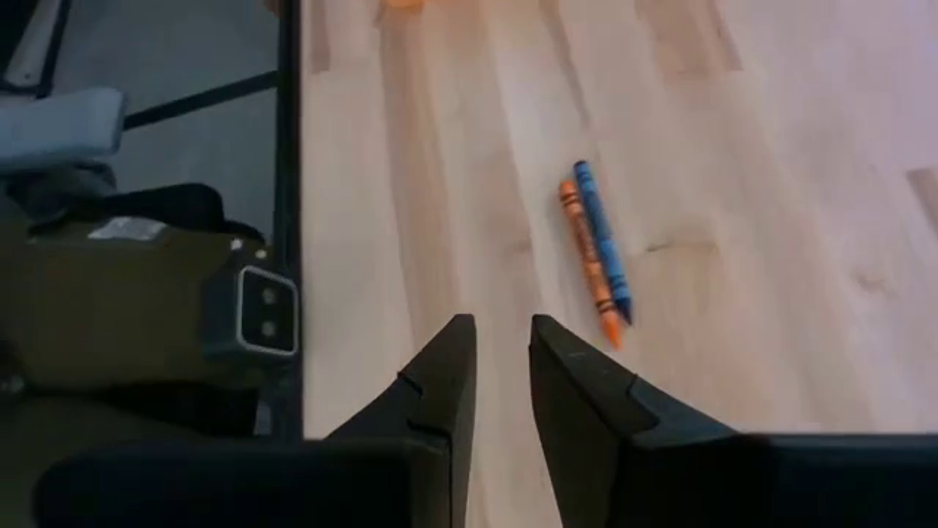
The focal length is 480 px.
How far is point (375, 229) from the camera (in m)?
0.288
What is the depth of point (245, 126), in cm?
148.8
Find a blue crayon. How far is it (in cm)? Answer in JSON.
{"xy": [613, 270], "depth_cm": 23.7}
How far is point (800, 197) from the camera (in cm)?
23.1
